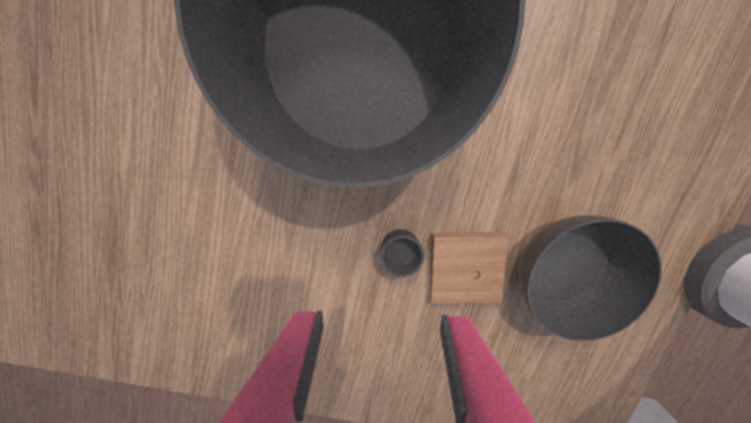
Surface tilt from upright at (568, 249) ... 90 degrees
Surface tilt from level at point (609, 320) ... 83 degrees
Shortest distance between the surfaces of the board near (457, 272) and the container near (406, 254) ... 1 cm
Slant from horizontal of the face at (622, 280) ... 68 degrees
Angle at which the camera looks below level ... 75 degrees
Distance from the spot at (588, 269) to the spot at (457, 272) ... 12 cm
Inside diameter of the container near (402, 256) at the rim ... 3 cm
